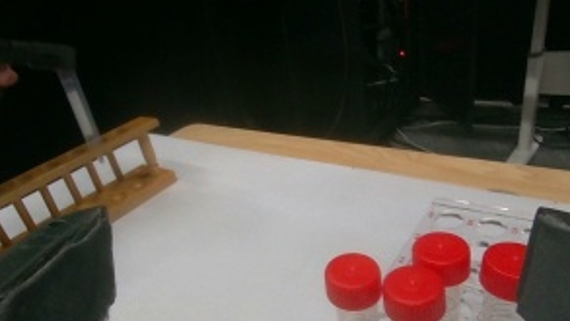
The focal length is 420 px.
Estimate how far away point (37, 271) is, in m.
0.065
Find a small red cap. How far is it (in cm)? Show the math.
Pixel: (413, 285)
Opposite edges: (384, 296), (444, 296)
Size in the image = 444 - 384 = 60 px
True size: about 1.9 cm
Distance = focal length * true size / size in the image = 420 * 1.9 / 60 = 13.3 cm
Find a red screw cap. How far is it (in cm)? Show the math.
Pixel: (502, 261)
Opposite edges: (496, 296), (506, 244)
Size in the image = sqrt((506 - 496)^2 + (296 - 244)^2) = 53 px
True size: about 1.9 cm
Distance = focal length * true size / size in the image = 420 * 1.9 / 53 = 15.1 cm
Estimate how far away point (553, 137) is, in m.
1.671
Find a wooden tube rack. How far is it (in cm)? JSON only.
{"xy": [137, 185], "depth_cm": 52.2}
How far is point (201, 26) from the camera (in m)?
1.586
